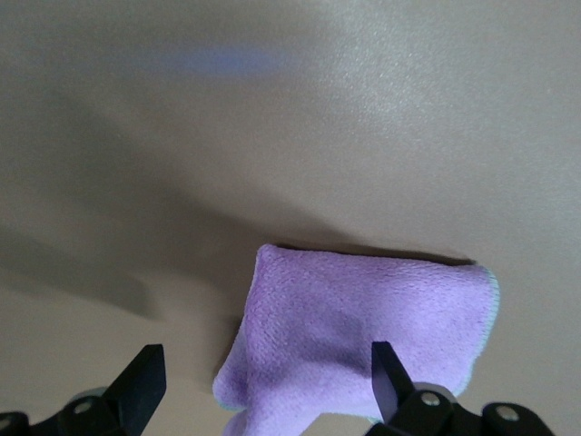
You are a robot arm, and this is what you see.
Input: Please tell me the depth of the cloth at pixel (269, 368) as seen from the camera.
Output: The depth is 6.0 inches.
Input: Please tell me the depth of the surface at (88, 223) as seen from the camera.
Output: The depth is 6.1 inches.
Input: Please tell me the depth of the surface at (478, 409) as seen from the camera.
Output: The depth is 9.1 inches.
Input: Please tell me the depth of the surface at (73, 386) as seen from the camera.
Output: The depth is 7.7 inches.
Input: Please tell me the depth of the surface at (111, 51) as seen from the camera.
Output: The depth is 5.0 inches.
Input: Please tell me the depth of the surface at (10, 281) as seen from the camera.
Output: The depth is 6.5 inches.
